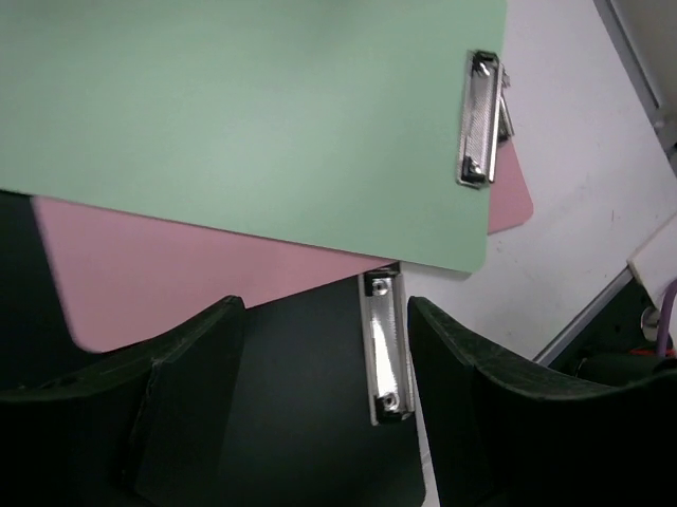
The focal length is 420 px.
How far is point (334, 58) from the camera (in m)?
0.262
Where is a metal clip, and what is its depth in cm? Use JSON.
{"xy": [382, 293], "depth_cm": 26.3}
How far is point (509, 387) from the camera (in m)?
0.066
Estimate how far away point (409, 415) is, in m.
0.263
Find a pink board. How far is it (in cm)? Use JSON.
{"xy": [134, 275], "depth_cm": 21.2}
